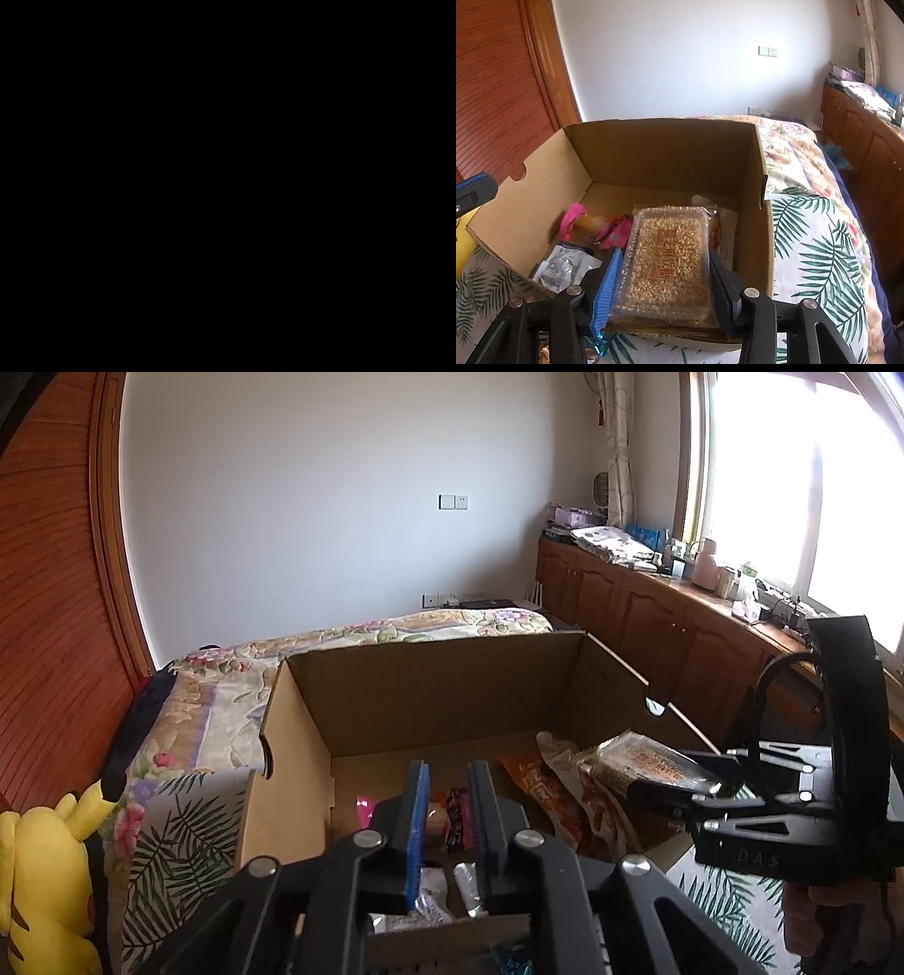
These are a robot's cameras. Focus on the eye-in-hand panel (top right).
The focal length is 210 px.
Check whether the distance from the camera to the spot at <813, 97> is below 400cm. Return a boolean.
true

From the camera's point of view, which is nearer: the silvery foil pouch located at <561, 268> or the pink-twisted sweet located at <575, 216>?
the silvery foil pouch

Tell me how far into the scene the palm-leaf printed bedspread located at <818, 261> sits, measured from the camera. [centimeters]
approximately 21.0cm

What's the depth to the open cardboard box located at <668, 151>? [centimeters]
approximately 29.0cm

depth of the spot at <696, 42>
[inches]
approximately 58.0in

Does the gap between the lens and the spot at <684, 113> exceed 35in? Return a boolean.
true

